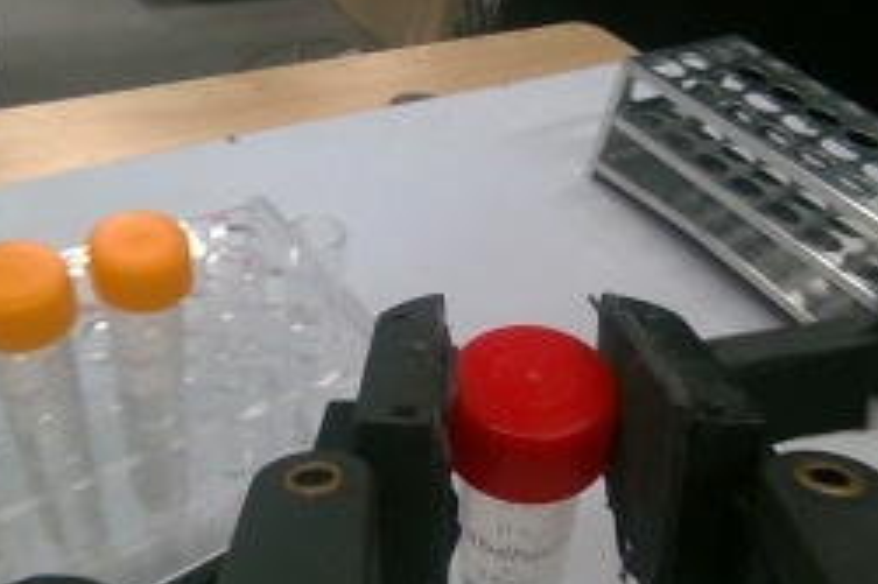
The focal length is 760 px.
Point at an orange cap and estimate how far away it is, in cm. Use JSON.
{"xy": [15, 285], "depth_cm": 14.1}
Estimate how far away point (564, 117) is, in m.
0.494
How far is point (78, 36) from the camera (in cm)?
184.4
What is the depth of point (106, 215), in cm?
34.5
